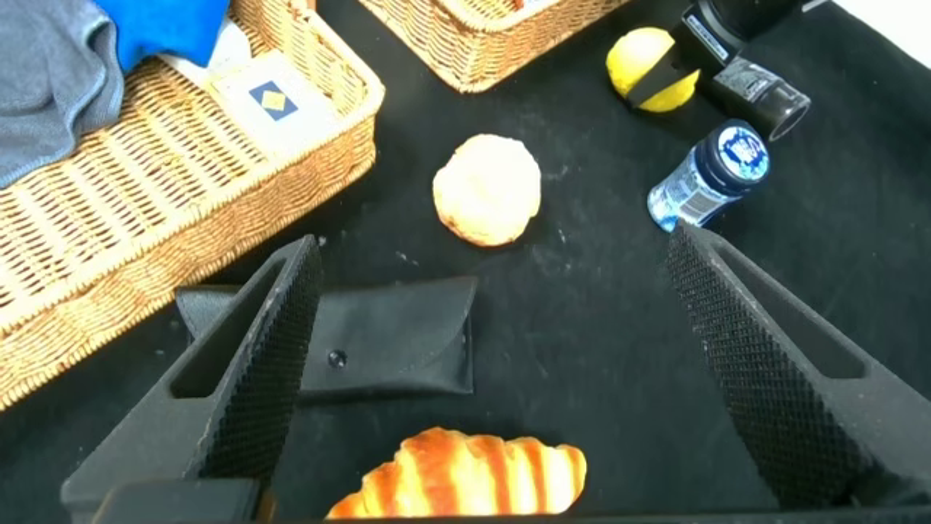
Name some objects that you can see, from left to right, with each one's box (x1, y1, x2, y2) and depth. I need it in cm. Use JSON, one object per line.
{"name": "wicker basket", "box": [0, 0, 384, 409], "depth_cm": 28.3}
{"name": "gray cloth", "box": [0, 0, 124, 189], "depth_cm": 28.9}
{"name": "croissant", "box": [327, 428, 586, 518], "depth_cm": 23.5}
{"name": "wicker basket", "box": [361, 0, 627, 92], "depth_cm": 36.5}
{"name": "round bread bun", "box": [433, 134, 541, 247], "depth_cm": 31.3}
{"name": "yellow lemon", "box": [607, 28, 700, 112], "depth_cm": 41.0}
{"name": "blue capped bottle", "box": [647, 119, 770, 231], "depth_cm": 31.9}
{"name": "black pepper grinder", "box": [700, 57, 812, 141], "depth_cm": 43.8}

